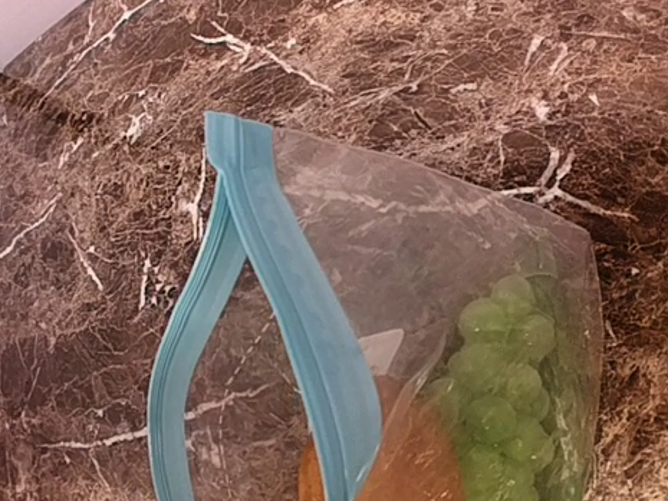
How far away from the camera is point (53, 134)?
1.537 feet

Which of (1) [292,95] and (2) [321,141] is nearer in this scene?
(2) [321,141]

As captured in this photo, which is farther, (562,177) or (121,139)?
(121,139)

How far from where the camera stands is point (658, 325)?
0.20 m

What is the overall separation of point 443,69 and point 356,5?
8.9cm

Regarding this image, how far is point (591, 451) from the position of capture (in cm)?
19.9

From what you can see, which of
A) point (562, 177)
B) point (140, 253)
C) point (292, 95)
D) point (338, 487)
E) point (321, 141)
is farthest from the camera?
point (140, 253)

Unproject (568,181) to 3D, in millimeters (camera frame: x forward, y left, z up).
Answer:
(234, -121, 37)

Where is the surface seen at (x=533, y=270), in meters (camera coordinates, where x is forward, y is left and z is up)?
(0.223, -0.096, -0.009)

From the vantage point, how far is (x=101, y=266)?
1.246 ft

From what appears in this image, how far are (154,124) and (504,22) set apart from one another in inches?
11.08

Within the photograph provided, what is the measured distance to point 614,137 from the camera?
226 millimetres

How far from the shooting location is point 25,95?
53.5cm

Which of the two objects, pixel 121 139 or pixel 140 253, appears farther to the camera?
pixel 121 139

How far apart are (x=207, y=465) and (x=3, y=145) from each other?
19.99 inches

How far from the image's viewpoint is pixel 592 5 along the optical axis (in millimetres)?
243

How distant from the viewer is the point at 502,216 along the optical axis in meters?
0.24

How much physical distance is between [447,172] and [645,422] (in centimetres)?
16.7

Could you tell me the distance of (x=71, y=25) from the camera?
0.52m

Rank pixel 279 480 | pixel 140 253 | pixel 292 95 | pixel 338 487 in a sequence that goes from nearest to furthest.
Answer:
pixel 338 487, pixel 279 480, pixel 292 95, pixel 140 253

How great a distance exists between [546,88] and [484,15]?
2.59 inches

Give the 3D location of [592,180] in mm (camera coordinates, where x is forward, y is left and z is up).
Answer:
(228, -132, 38)

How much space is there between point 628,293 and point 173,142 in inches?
12.98
